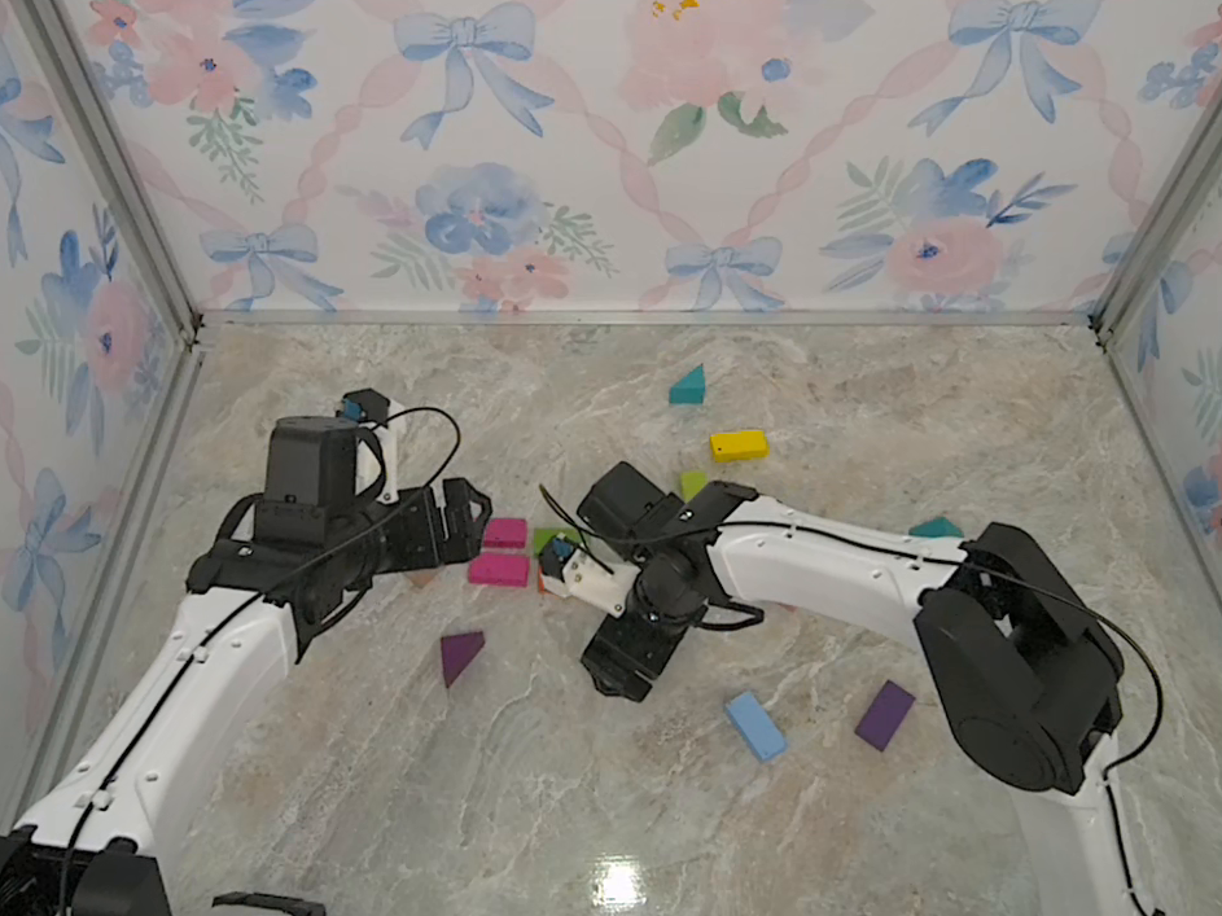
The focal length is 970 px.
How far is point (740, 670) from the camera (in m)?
0.940
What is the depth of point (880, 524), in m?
1.047
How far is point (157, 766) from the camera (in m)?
0.468
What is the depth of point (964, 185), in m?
1.124
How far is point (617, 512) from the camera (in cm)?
78.7
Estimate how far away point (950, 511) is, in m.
1.057
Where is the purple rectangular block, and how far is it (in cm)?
(883, 719), 90.4 cm
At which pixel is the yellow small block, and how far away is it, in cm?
(727, 448), 109.8 cm
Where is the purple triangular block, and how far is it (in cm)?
(456, 649), 94.2 cm
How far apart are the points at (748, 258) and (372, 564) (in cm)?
67.2
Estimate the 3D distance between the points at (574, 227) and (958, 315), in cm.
52.3
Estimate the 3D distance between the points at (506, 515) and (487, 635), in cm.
14.0
